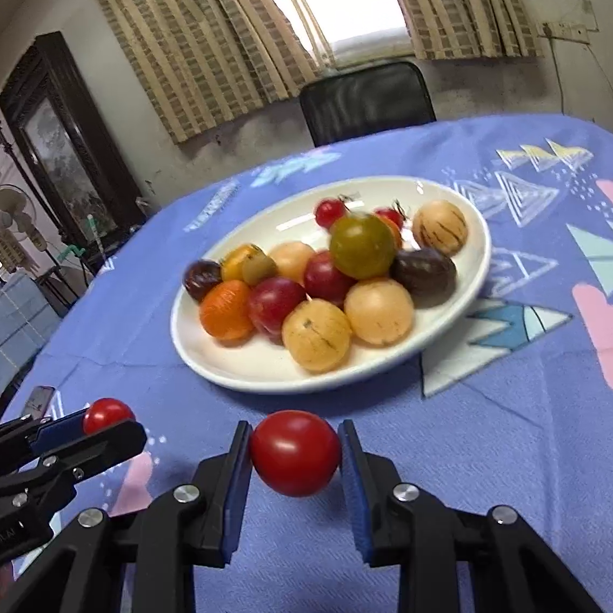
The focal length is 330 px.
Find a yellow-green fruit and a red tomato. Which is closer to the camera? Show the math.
Yellow-green fruit: pixel (362, 248), depth ≈ 17.4 cm
Red tomato: pixel (294, 446), depth ≈ 10.3 cm
Comparison: 10.3 < 17.4
Closer to the camera: red tomato
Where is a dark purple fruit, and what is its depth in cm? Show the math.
Location: (204, 275)
Endpoints: (187, 291), (217, 263)
Apparent size = √((217 - 187)² + (291 - 263)²) = 41 px
Real size ≈ 3.6 cm
Depth = focal length · real size / apparent size = 330 · 3.6 / 41 = 29.0 cm
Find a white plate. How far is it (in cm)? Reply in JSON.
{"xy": [258, 365], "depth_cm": 22.3}
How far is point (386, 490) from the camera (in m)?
0.082
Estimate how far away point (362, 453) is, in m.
0.097
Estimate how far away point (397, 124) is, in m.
0.860
